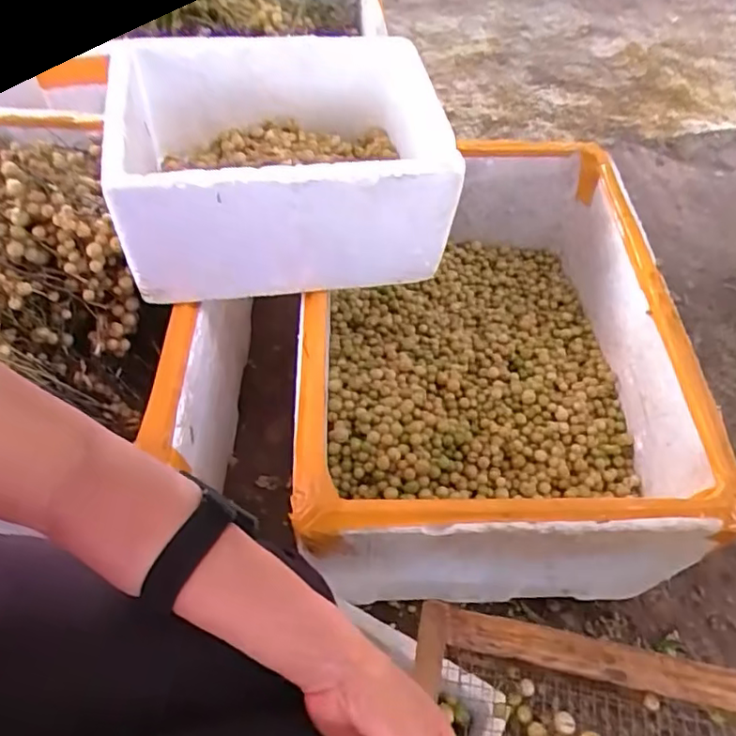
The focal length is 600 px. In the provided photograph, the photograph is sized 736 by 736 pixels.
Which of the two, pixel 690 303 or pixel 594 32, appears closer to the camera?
pixel 690 303

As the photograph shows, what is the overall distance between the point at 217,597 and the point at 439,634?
20.4cm

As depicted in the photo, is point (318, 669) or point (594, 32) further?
point (594, 32)

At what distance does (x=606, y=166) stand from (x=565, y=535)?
0.495m

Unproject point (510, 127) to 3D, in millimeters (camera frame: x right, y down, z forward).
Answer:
(311, -527, 1311)

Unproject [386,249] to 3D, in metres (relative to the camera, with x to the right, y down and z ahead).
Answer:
(0.019, -0.124, 0.625)

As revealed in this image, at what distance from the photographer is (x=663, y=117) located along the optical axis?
1.306 metres

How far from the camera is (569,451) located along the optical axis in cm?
72.4

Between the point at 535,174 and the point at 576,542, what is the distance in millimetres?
539

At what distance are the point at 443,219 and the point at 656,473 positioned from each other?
0.382 meters

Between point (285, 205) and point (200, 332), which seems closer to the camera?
point (285, 205)

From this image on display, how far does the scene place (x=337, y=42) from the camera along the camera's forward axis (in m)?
0.663

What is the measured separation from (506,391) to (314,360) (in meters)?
0.262

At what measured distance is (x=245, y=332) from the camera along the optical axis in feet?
3.063

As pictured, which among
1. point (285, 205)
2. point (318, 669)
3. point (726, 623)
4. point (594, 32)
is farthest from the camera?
point (594, 32)

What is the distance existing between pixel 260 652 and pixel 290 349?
2.268ft

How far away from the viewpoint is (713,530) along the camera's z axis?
56.1 centimetres

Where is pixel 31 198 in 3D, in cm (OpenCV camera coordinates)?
(-34.0, -17.1, 60.6)

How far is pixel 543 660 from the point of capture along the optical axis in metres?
0.468

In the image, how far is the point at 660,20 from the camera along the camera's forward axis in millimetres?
1695

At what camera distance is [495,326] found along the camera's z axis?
2.728 ft

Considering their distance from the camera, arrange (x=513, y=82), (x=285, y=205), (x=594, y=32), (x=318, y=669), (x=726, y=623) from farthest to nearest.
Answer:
1. (x=594, y=32)
2. (x=513, y=82)
3. (x=726, y=623)
4. (x=285, y=205)
5. (x=318, y=669)

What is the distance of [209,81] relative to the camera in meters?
0.675
